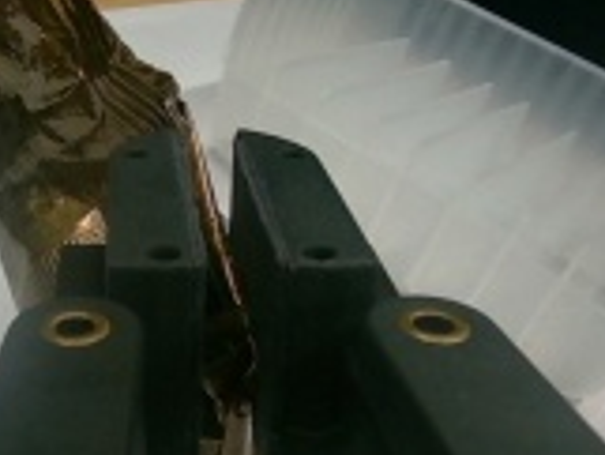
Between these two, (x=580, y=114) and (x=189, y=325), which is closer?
(x=189, y=325)

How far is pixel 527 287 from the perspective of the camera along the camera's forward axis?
13.12 inches

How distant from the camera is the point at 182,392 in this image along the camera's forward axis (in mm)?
86

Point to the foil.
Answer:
(73, 95)

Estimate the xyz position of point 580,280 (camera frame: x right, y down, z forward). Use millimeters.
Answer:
(100, 19, 323)

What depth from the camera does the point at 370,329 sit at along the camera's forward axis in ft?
0.256

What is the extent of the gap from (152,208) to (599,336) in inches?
10.52

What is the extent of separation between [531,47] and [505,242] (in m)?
0.160

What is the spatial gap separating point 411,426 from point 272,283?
0.080 feet

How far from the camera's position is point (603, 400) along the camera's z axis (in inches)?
14.86

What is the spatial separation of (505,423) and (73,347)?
3.6cm

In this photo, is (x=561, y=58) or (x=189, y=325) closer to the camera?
(x=189, y=325)

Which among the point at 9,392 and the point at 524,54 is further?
the point at 524,54

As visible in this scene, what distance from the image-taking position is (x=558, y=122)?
0.451 meters

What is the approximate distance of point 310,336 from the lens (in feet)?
0.283

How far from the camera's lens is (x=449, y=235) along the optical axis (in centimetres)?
34.7

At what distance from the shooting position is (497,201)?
470 mm

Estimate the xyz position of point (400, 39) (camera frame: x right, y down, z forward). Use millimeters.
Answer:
(53, -107, 484)
